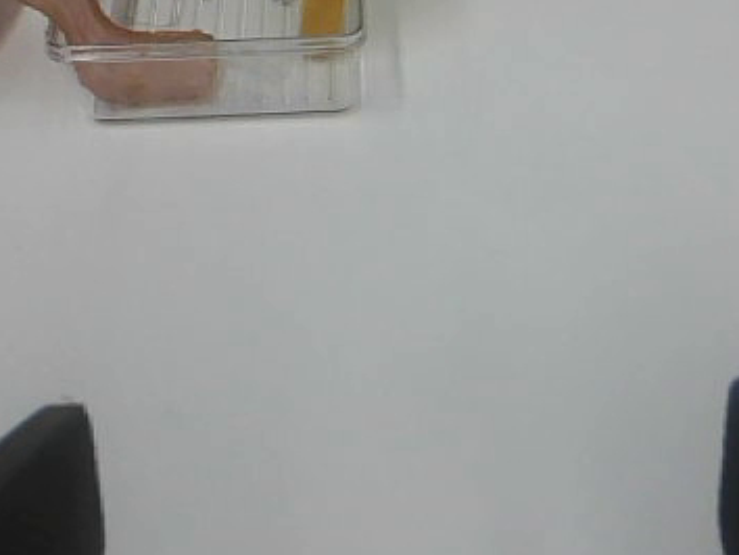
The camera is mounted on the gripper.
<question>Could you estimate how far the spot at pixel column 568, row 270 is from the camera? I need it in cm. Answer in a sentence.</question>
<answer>Seen from the camera, the spot at pixel column 568, row 270 lies at a depth of 41.1 cm.</answer>
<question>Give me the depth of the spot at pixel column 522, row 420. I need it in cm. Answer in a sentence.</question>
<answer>The range from the camera to the spot at pixel column 522, row 420 is 37.5 cm.</answer>
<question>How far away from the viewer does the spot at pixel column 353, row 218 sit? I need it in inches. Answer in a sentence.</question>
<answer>The spot at pixel column 353, row 218 has a depth from the camera of 16.8 in.</answer>
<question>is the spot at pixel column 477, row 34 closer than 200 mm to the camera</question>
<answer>no</answer>
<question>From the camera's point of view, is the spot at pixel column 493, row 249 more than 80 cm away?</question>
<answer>no</answer>
